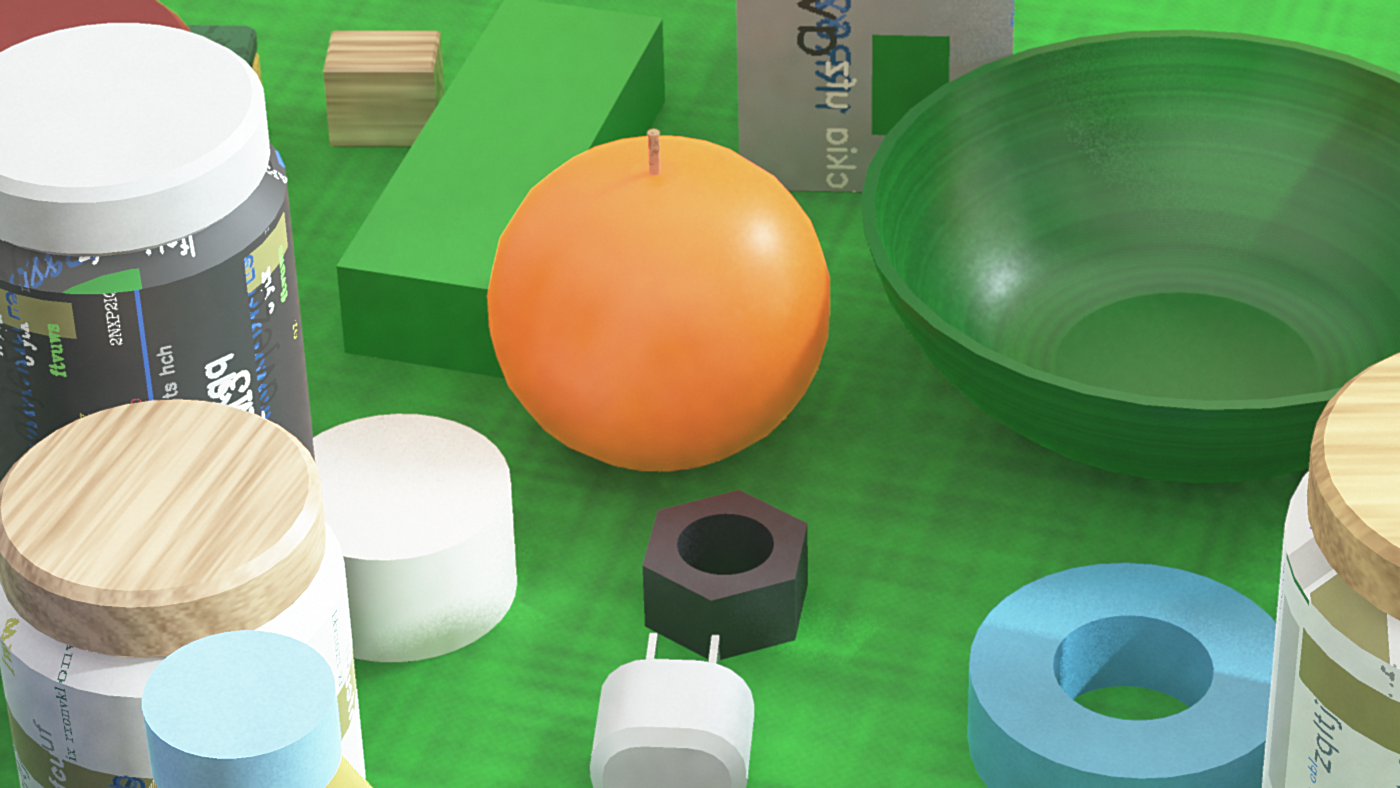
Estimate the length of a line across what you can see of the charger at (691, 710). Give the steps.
Actual size ~ 3.1 cm
Edge pixels: (598, 710), (753, 710)
Size in pixels = 753 - 598 = 155 px
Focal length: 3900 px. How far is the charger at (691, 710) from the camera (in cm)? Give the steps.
Distance from the camera = focal length * actual size / size in pixels = 3900 * 3.1 / 155 = 78.0 cm
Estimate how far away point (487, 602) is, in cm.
81.6
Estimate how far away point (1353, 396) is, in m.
0.68
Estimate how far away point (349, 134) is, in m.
0.97
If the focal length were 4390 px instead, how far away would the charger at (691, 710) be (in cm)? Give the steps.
Distance from the camera = focal length * actual size / size in pixels = 4390 * 3.1 / 155 = 87.8 cm
